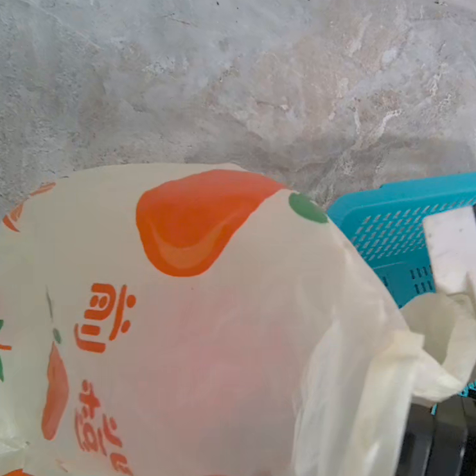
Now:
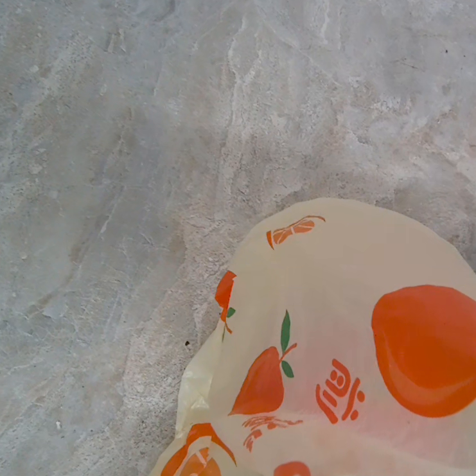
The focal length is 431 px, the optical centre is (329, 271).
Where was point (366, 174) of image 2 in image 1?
[150, 145]
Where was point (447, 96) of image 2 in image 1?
[226, 51]
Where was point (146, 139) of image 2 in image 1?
out of view
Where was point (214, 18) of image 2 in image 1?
out of view
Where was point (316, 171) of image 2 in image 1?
[89, 149]
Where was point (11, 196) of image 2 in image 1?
out of view
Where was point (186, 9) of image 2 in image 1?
out of view
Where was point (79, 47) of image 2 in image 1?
out of view
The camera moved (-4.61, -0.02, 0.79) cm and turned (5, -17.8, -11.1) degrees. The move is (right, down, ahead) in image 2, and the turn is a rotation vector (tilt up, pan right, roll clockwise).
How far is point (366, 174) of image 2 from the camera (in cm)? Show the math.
In image 1: (150, 145)
Lens distortion: small, but non-square pixels can throw off triangulation
Estimated depth ≈ 38.4 cm
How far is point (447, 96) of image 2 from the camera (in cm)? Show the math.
In image 1: (226, 51)
Lens distortion: small, but non-square pixels can throw off triangulation
Estimated depth ≈ 42.3 cm
